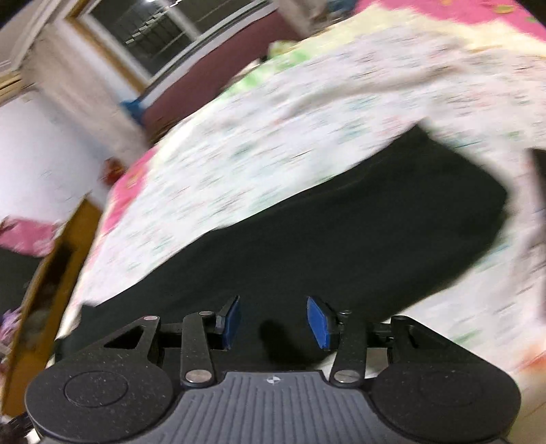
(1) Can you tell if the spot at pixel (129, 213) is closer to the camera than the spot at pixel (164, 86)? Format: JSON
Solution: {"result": true}
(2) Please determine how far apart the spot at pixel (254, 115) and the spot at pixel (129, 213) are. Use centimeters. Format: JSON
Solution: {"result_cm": 46.7}
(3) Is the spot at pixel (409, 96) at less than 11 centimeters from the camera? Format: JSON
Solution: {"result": false}
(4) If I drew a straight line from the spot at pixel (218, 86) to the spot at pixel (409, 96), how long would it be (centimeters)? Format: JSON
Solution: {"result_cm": 198.7}
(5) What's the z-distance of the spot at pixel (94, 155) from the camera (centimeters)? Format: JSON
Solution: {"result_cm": 189.7}
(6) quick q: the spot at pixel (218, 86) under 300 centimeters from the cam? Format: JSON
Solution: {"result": true}
